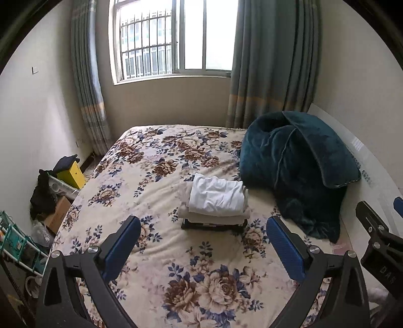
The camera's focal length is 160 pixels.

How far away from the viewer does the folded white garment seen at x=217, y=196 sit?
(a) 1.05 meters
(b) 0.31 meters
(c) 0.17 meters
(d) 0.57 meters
d
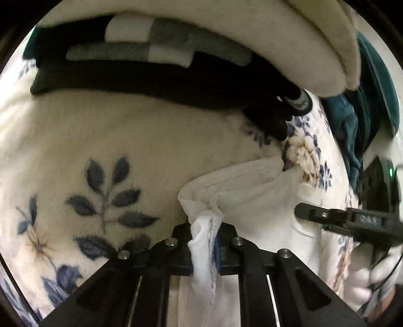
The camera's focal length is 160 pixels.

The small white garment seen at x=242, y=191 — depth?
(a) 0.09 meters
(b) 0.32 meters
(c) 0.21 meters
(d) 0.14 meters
d
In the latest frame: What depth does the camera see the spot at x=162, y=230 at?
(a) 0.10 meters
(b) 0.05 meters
a
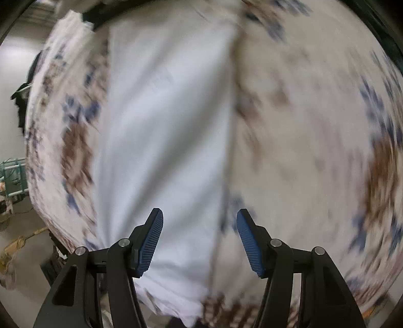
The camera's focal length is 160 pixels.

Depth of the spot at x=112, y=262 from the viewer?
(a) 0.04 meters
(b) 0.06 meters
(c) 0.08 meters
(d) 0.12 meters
b
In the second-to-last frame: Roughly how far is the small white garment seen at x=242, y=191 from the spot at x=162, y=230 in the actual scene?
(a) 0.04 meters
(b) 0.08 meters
b
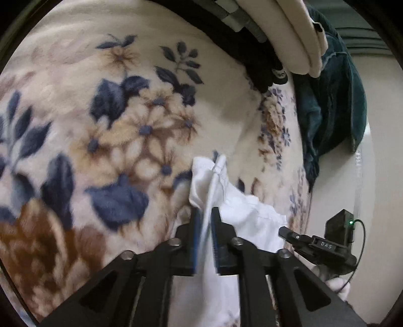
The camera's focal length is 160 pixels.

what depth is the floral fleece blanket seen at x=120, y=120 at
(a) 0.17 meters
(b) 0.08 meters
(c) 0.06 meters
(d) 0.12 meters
d
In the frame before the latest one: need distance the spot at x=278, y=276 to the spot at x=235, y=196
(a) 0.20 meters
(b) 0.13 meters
b
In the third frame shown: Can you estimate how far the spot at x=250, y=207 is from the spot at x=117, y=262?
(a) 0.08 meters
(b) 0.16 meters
b
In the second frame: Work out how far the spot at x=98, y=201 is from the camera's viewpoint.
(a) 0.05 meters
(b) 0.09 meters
b
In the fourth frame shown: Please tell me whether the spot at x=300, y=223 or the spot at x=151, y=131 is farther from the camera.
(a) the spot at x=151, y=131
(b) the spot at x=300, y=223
b
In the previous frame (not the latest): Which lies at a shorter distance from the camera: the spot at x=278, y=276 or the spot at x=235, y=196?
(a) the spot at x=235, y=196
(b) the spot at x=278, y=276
b
